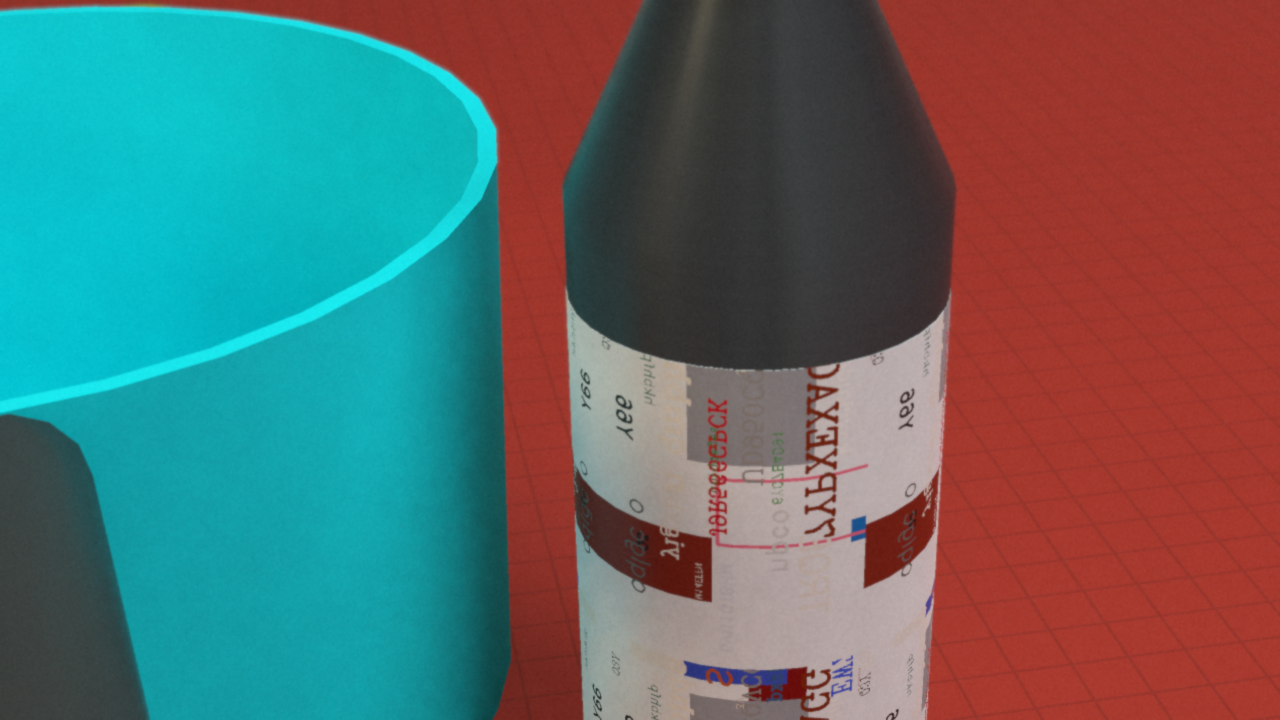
the spot at pixel 1018,576 observed depth ... 374 mm
farther object (the spot at pixel 294,129 | the spot at pixel 474,473) ... The spot at pixel 294,129
the spot at pixel 386,525 vs the spot at pixel 254,282 nearer ... The spot at pixel 386,525
measured depth of the spot at pixel 115,367 ... 417 mm
